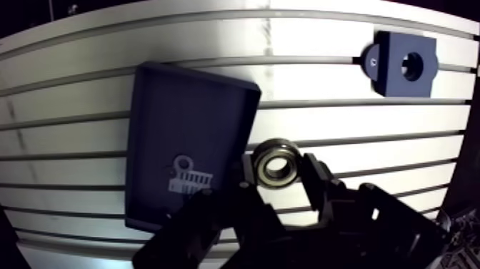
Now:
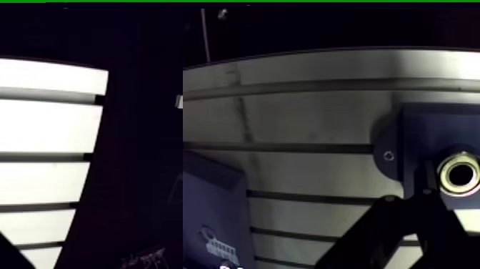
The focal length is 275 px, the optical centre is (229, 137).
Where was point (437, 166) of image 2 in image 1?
moved
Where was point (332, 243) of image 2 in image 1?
on the gripper
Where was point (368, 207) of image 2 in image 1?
on the gripper
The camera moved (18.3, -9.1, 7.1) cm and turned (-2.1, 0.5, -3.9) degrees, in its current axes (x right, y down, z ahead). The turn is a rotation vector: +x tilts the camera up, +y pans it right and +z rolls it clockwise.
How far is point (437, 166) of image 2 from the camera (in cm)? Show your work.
Same point in image 1: it moved, so can't triangulate
Estimated depth ≈ 14.9 cm
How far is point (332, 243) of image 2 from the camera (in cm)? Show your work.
Same point in image 1: it moves with the camera, so can't triangulate
Estimated depth ≈ 9.4 cm
